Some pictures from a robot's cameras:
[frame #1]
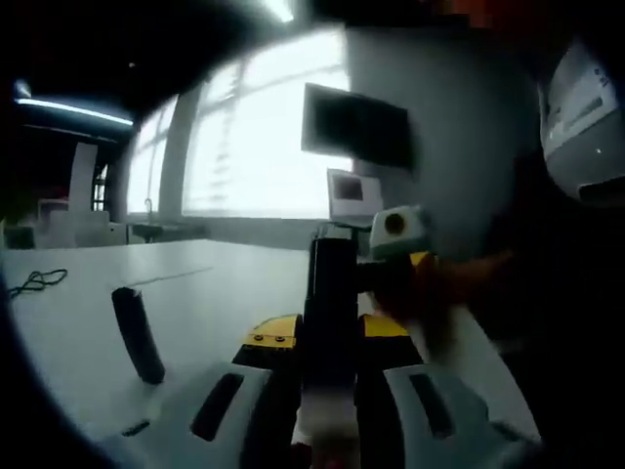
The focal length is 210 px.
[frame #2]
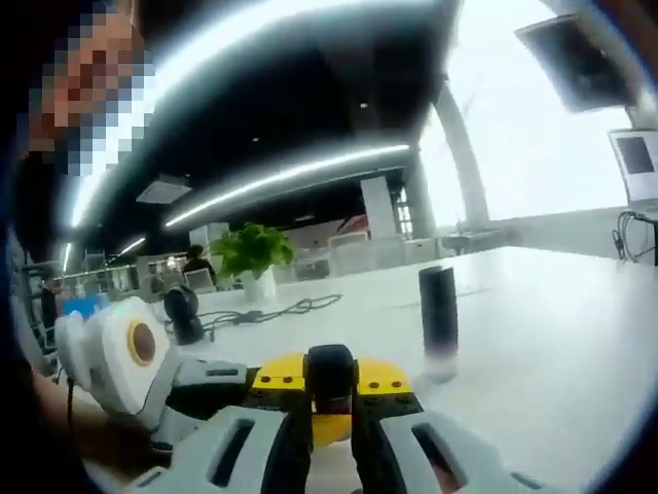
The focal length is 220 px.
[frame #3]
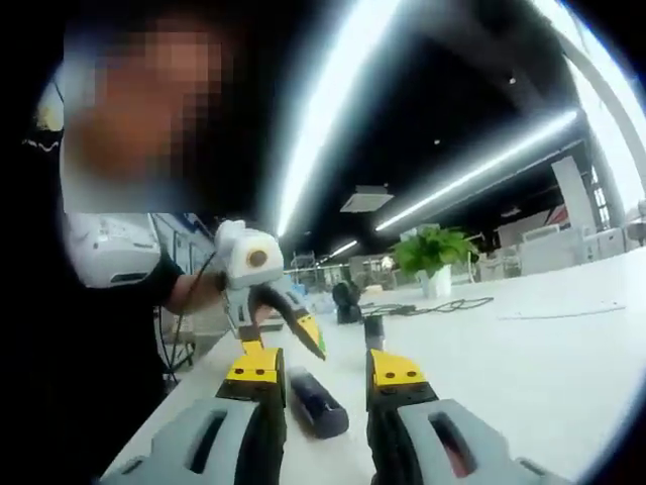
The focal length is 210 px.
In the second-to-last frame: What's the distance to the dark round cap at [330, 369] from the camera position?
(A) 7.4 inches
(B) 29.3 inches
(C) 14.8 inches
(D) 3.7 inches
(D) 3.7 inches
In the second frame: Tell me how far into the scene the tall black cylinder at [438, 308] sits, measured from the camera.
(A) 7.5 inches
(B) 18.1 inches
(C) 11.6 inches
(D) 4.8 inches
(A) 7.5 inches
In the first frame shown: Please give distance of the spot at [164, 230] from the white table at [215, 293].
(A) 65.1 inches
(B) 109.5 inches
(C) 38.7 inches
(A) 65.1 inches
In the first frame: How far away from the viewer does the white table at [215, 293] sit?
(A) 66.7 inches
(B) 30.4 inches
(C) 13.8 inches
(C) 13.8 inches
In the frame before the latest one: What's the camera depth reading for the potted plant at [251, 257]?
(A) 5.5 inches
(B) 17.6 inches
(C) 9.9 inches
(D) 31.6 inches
(D) 31.6 inches
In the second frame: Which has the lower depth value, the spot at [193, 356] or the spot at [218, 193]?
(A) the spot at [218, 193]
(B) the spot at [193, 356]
(B) the spot at [193, 356]
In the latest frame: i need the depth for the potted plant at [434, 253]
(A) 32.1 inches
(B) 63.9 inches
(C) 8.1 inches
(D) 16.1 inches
(A) 32.1 inches
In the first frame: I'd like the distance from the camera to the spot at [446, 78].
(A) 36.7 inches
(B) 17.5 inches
(A) 36.7 inches
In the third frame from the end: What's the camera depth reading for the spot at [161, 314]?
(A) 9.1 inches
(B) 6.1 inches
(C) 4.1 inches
(A) 9.1 inches
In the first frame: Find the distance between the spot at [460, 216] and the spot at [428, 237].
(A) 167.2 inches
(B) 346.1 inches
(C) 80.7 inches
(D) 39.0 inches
(D) 39.0 inches
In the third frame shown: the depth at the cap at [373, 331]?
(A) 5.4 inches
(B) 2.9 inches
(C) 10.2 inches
(C) 10.2 inches
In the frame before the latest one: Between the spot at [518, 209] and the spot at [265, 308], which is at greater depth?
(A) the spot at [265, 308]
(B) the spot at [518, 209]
(B) the spot at [518, 209]
